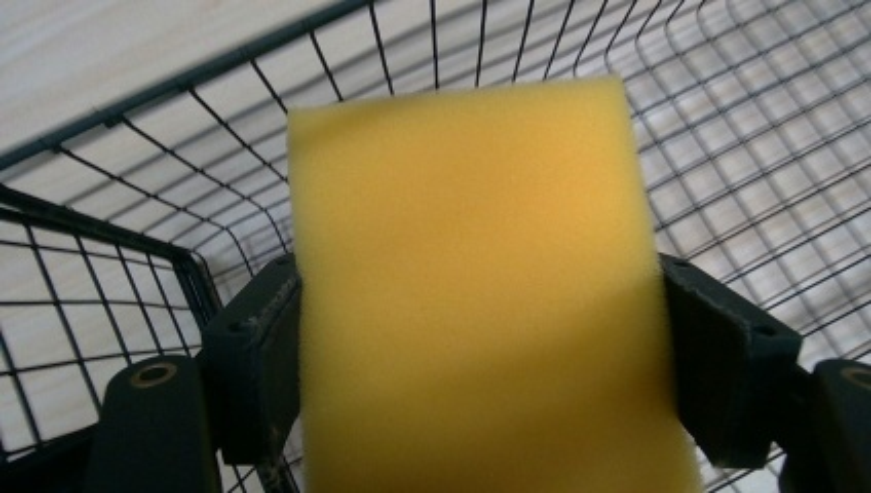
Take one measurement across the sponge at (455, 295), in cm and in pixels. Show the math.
Physical size ≈ 6.8 cm
Edge pixels: (302, 305), (661, 284)
Size in pixels = √((661 − 302)² + (305 − 284)²) = 360 px
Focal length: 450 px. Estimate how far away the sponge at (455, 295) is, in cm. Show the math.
Depth = focal length × physical size ÷ size in pixels = 450 × 6.8 ÷ 360 = 8.5 cm
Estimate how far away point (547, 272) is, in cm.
8.4
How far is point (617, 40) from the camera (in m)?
0.16
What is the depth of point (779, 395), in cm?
6.6
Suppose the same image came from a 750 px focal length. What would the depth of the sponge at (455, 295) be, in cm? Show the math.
Depth = focal length × physical size ÷ size in pixels = 750 × 6.8 ÷ 360 = 14.2 cm
